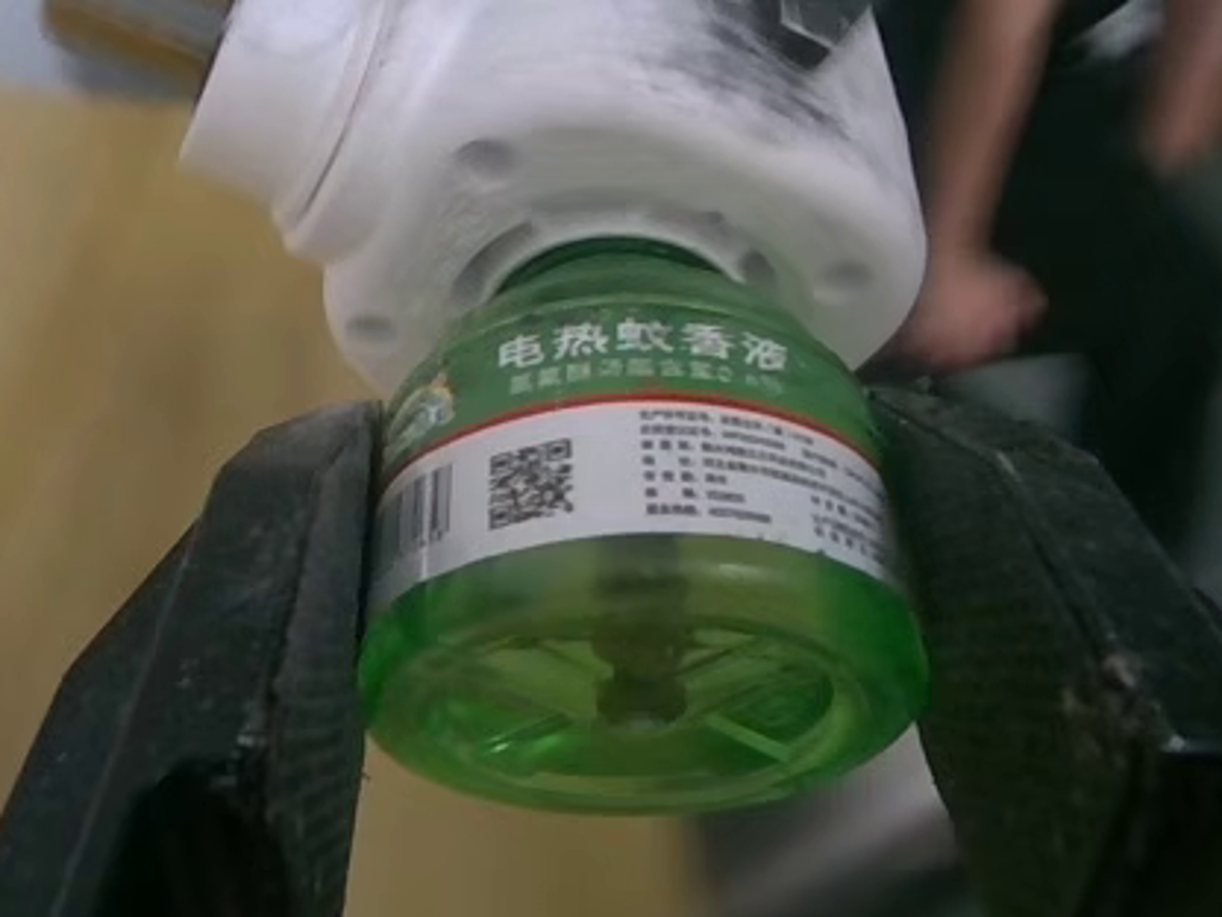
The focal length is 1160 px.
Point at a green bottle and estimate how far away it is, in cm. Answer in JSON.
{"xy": [638, 609], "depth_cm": 6.8}
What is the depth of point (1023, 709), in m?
0.067
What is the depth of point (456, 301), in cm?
10.7
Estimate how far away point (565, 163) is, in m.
0.093
